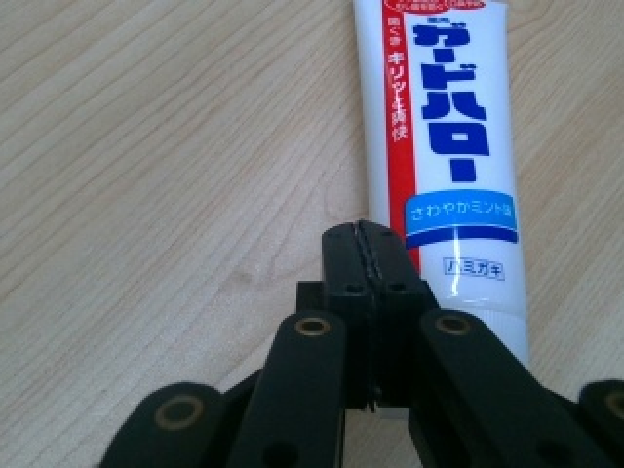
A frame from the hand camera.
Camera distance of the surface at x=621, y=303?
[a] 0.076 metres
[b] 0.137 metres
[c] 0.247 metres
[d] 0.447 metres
[b] 0.137 metres
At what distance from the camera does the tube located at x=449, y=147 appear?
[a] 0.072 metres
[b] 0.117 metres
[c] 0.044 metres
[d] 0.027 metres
[b] 0.117 metres
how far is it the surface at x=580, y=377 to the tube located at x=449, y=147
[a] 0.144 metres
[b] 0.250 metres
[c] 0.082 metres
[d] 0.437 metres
[c] 0.082 metres
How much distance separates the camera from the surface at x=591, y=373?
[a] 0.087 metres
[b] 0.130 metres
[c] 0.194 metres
[b] 0.130 metres
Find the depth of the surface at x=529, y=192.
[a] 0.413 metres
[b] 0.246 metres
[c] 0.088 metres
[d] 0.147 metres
[d] 0.147 metres
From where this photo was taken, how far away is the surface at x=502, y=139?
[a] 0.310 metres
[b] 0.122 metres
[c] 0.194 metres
[b] 0.122 metres
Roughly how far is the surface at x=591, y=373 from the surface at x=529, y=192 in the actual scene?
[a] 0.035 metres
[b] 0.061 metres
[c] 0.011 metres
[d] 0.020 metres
[b] 0.061 metres
